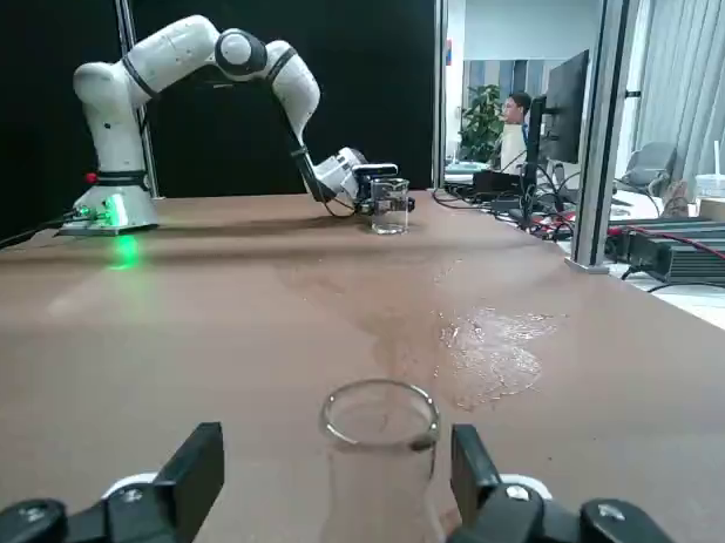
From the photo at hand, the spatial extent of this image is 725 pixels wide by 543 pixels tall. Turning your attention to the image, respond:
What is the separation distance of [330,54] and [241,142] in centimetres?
47.2

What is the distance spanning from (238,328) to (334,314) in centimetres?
12.1

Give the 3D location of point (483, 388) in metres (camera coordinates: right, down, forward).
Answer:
(0.110, 0.106, 0.409)

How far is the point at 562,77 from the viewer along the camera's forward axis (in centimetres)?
149.0

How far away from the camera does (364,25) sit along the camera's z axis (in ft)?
5.352

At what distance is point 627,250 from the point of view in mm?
804

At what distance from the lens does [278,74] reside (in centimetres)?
108.1

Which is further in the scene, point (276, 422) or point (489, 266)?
point (489, 266)

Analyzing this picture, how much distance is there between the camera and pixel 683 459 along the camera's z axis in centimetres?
31.3

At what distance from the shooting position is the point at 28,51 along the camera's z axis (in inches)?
49.28

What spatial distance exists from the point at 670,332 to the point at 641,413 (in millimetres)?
200

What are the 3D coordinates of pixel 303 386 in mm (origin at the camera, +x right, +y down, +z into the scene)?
(-54, 106, 418)

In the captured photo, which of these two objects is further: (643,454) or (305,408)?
(305,408)

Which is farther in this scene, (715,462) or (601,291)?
(601,291)

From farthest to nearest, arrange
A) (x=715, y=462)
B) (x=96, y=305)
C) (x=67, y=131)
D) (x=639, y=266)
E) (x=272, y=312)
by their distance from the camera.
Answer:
(x=67, y=131), (x=639, y=266), (x=96, y=305), (x=272, y=312), (x=715, y=462)

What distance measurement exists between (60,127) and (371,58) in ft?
3.409

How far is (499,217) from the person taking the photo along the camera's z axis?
125.4 cm

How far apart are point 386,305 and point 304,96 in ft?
2.330

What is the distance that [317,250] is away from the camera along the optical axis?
93.3cm

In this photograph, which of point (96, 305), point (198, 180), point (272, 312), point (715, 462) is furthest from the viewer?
point (198, 180)

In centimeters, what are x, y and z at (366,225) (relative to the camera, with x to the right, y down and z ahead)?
(1.1, -11.9, 118.2)

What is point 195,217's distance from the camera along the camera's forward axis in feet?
4.461

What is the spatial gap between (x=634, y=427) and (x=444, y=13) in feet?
5.470
